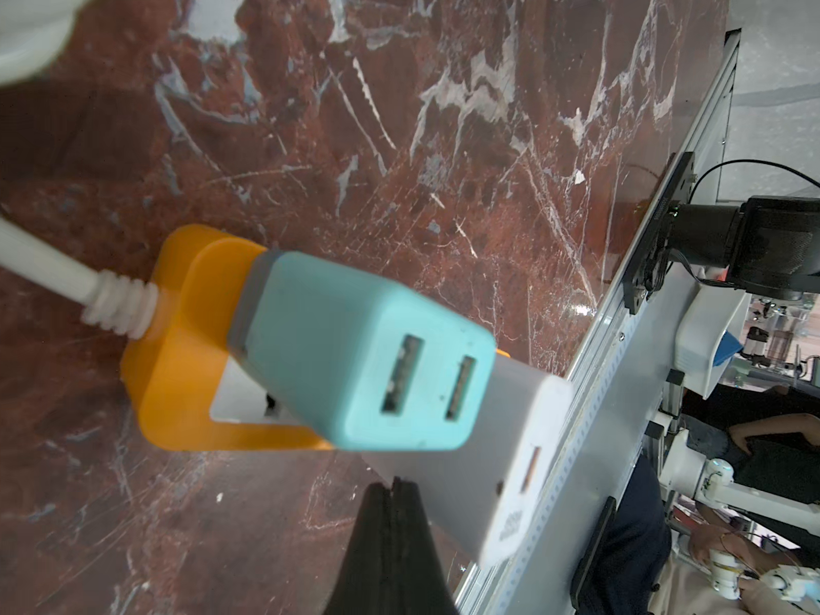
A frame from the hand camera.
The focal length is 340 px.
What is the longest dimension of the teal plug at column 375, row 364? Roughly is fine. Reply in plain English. I'd say 56 millimeters.
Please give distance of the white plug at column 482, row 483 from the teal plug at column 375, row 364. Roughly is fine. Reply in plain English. The distance is about 55 millimeters.
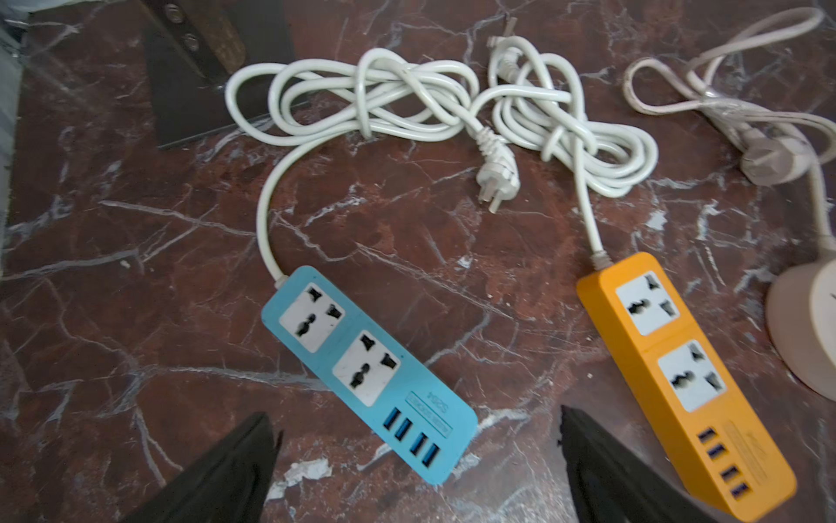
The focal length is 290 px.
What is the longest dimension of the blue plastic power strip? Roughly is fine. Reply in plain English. I'd say 158 millimeters.
